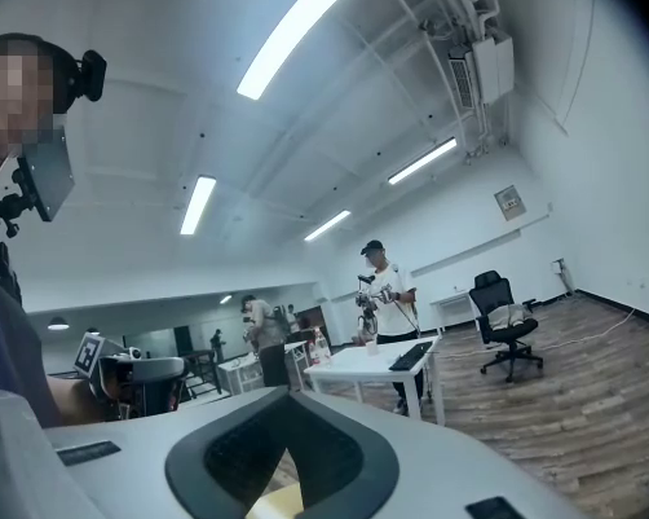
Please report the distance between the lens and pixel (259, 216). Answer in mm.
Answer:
4274
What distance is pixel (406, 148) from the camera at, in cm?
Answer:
327
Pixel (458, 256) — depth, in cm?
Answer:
400
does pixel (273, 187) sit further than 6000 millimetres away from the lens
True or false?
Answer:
false
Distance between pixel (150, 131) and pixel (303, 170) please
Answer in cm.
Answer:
250
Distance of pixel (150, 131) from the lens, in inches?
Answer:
69
